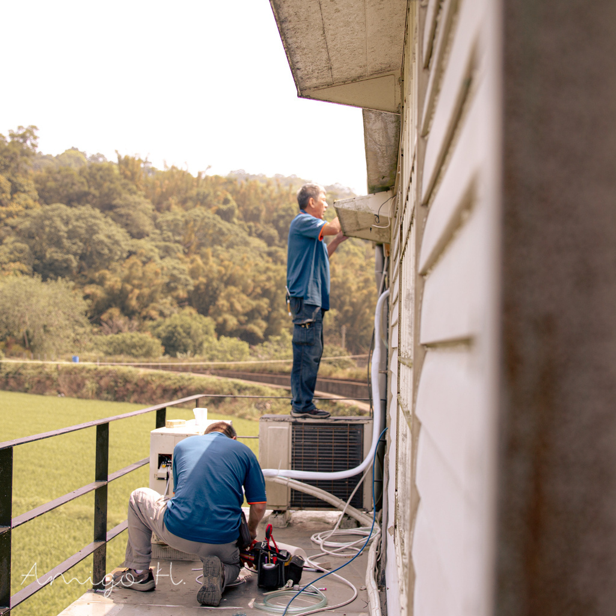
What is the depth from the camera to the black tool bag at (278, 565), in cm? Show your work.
Opposite edges: (254, 562), (304, 562)
Actual span across the line of sight ≈ 26.5 cm
Apparent span = 304 - 254 = 50 px
Focal length ≈ 500 px
Depth = focal length · actual span / apparent span = 500 · 26.5 / 50 = 265.0 cm
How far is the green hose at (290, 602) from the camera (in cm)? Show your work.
Opposite edges: (257, 609), (322, 592)
Actual span across the line of sight ≈ 33.2 cm
Apparent span = √((322 - 257)² + (609 - 592)²) = 67 px
Depth = focal length · actual span / apparent span = 500 · 33.2 / 67 = 247.8 cm
